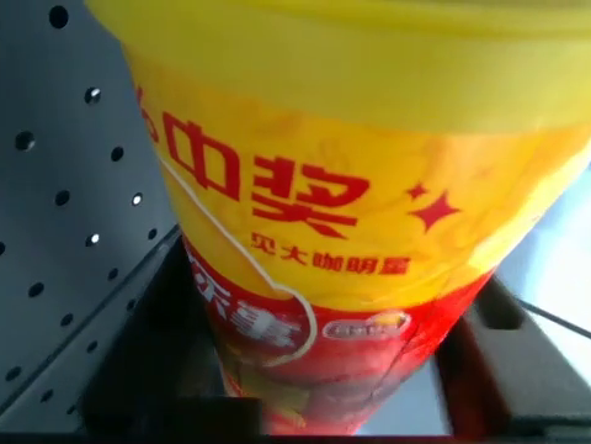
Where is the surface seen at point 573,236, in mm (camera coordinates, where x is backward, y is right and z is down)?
(-278, 182, 10)

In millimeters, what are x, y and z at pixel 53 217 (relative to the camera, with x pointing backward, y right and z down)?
(-128, -77, -1)

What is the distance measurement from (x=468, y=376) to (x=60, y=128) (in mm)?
122

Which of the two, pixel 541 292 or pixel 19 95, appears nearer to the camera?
pixel 19 95

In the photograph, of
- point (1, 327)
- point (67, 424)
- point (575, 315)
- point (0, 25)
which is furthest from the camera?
point (575, 315)

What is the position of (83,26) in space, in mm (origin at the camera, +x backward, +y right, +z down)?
(-111, -58, -53)

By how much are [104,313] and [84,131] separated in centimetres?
8.2

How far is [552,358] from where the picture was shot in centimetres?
7.7

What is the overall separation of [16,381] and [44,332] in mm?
20

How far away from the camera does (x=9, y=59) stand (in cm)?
9.7

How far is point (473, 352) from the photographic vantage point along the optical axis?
7.8cm

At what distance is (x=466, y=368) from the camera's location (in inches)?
3.18

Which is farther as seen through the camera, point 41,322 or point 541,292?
point 541,292

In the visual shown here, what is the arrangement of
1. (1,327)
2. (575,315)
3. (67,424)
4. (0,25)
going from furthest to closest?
(575,315)
(67,424)
(1,327)
(0,25)

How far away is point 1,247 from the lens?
0.382ft

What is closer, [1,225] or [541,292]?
[1,225]

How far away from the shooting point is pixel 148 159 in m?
0.16

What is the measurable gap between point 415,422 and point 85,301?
0.523ft

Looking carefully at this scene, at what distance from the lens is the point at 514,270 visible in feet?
0.84

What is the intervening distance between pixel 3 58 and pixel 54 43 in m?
0.01

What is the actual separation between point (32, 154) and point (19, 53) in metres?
0.03

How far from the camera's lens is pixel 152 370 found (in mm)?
71

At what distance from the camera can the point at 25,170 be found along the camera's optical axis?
0.11 meters
